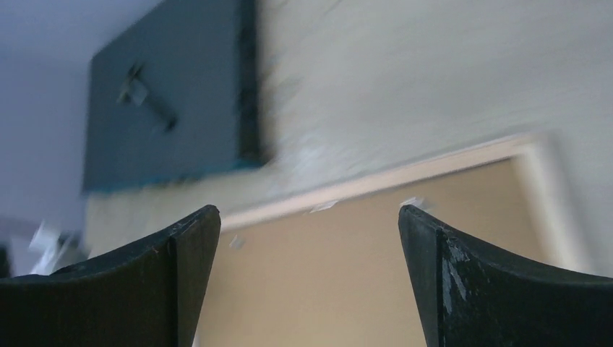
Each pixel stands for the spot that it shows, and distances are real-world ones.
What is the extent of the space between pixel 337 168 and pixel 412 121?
88mm

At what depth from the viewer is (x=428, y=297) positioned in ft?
0.37

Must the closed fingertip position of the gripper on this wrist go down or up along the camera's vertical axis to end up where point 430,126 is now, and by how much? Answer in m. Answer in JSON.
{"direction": "up", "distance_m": 0.062}

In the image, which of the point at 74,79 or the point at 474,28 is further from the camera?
the point at 74,79

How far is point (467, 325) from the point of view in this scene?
0.09 metres

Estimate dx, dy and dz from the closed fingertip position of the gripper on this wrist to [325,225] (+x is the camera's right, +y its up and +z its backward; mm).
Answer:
(16, -34, -182)

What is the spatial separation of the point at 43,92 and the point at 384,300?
0.84 meters

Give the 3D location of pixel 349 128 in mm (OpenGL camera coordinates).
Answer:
(38, 52, -326)

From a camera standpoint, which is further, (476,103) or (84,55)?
(84,55)

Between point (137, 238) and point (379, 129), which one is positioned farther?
point (137, 238)

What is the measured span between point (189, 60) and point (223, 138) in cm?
14.1

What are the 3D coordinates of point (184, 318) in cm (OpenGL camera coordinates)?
(-4.4, -4.8, -10.8)

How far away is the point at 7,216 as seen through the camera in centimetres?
62.2

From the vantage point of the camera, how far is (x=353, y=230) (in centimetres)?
31.3

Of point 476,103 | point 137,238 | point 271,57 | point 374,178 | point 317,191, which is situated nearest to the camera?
point 476,103

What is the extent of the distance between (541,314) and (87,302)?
0.09 metres

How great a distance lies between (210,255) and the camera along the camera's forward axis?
0.14m

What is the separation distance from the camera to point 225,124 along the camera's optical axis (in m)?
0.37

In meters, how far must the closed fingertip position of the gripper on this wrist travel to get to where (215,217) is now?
0.04

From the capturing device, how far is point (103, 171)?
54.9cm

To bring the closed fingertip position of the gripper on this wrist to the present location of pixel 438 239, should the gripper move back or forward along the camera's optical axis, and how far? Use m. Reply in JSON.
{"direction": "back", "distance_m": 0.047}

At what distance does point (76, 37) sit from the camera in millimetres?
589

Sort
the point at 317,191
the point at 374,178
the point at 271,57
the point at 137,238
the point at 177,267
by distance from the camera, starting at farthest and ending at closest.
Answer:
the point at 137,238
the point at 271,57
the point at 317,191
the point at 374,178
the point at 177,267

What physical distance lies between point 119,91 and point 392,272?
51.6 cm

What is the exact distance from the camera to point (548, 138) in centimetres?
22.9

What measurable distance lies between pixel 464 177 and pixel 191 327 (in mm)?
231

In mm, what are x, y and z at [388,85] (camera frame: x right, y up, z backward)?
(74, 91, -305)
